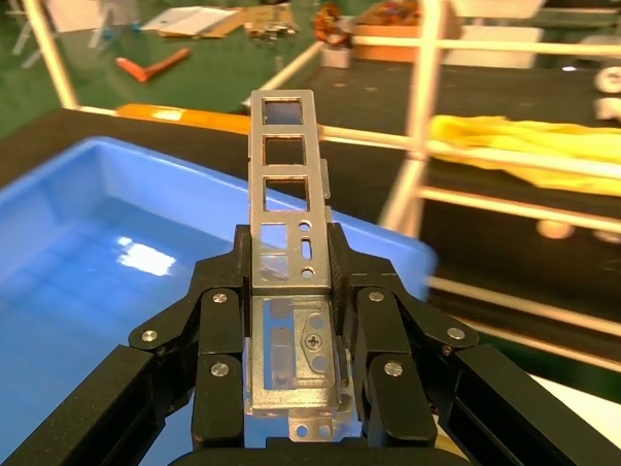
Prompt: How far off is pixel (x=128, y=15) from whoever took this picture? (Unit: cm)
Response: The depth is 444.7 cm.

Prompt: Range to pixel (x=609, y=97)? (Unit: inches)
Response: Close to 45.2 in.

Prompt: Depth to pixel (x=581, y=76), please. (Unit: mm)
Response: Somewhere near 1275 mm.

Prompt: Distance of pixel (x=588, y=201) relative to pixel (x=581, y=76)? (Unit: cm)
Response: Straight line: 58.9 cm.

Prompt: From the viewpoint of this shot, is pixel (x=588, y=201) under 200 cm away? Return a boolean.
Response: True

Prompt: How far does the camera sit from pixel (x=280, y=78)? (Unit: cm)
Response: About 125.3 cm.

